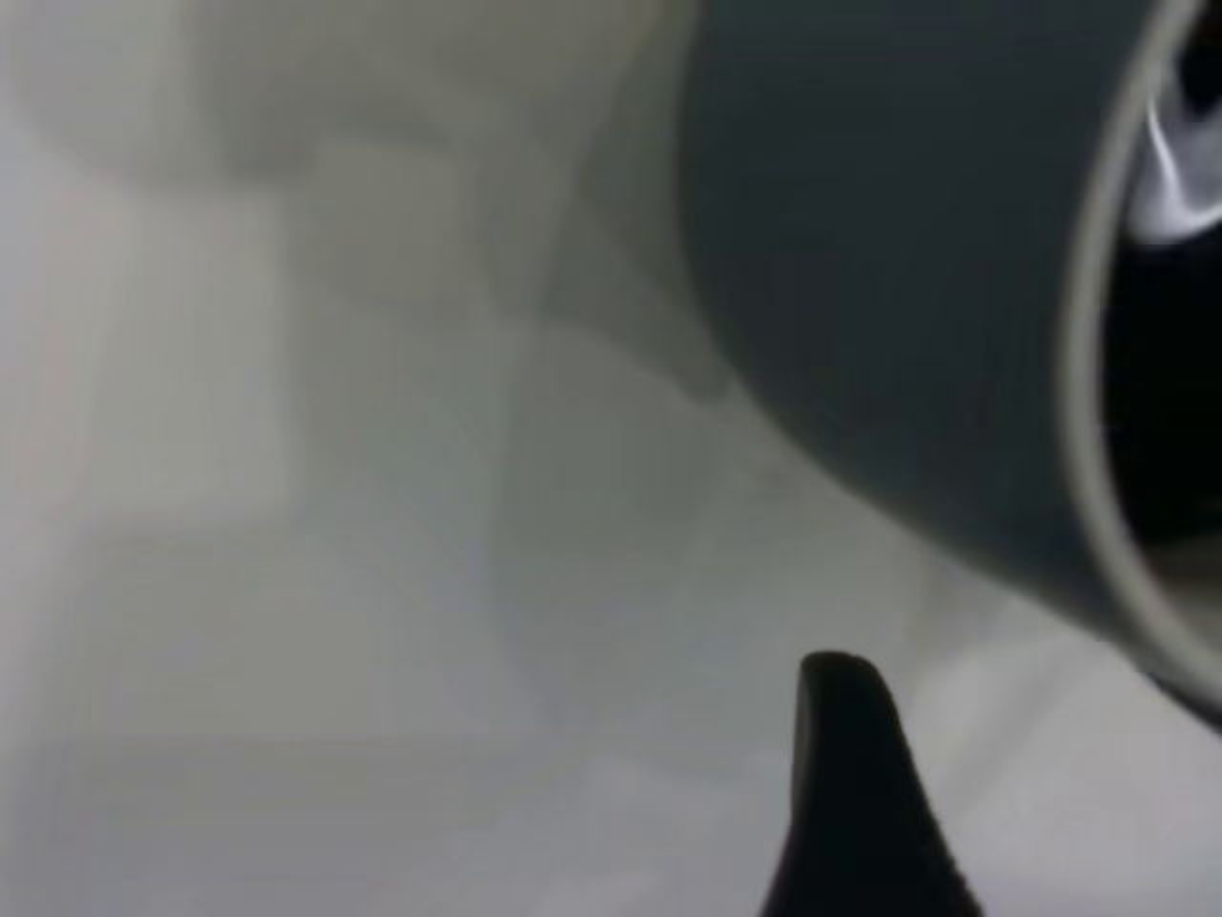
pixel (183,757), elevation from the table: 0 mm.
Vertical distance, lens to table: 172 mm.
